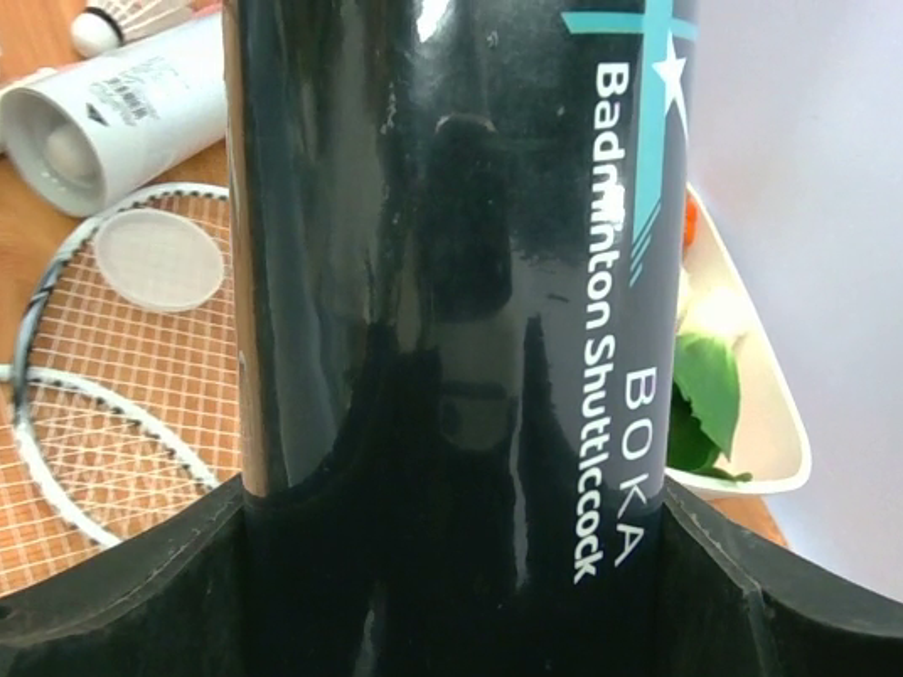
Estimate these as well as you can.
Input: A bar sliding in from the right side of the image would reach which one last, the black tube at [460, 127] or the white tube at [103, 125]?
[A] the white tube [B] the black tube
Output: A
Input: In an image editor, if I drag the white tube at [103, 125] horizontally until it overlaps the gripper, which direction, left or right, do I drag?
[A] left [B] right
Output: B
